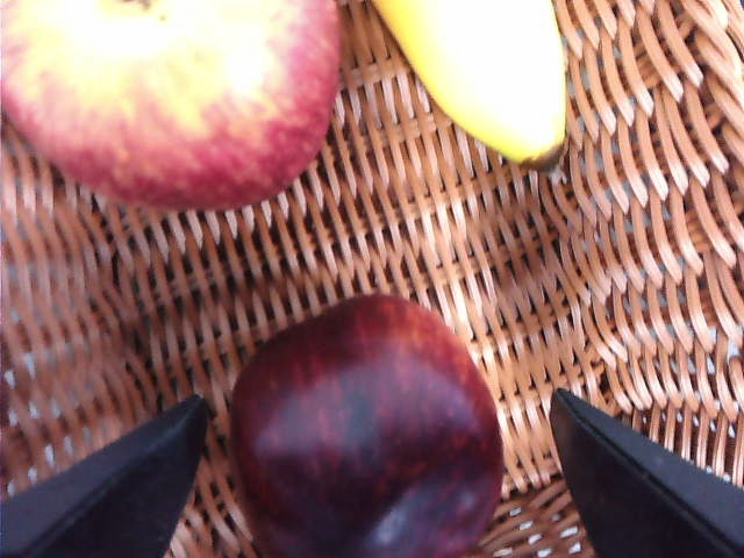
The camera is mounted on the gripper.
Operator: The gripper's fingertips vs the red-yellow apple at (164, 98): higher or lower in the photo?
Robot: lower
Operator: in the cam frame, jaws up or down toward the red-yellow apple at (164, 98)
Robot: up
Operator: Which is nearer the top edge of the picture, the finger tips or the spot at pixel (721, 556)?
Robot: the finger tips
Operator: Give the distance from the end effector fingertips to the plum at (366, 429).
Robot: around 2.6 centimetres
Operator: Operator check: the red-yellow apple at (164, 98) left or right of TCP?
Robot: left
